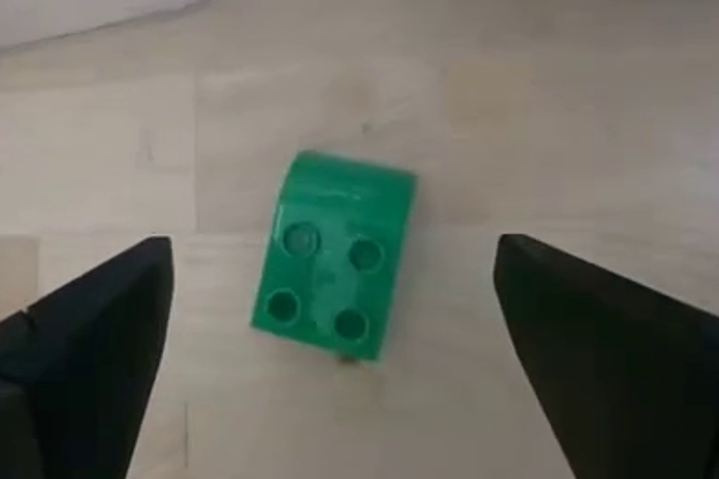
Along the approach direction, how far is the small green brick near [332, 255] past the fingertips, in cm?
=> Approximately 3.5 cm
